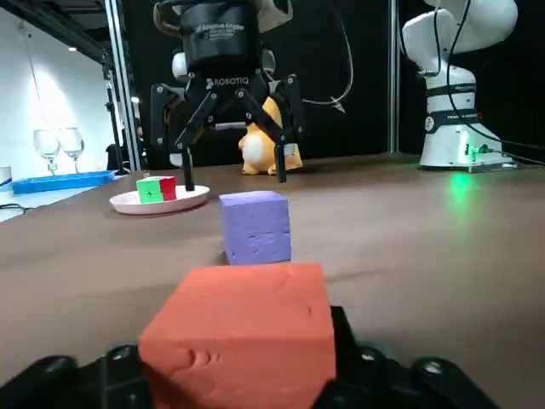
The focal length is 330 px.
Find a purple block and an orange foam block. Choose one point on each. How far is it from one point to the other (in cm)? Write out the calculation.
Purple block: at (254, 216), depth ≈ 30.2 cm
Orange foam block: at (241, 336), depth ≈ 10.0 cm
Difference across the image ≈ 3.3 cm
Depth difference = 30.2 − 10.0 = 20.2 cm
Straight-line distance = √(difference across the image² + depth difference²) = √(3.3² + 20.2²) = 20.5 cm
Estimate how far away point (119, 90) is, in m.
1.338
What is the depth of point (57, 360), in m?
0.106
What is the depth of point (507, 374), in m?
0.159
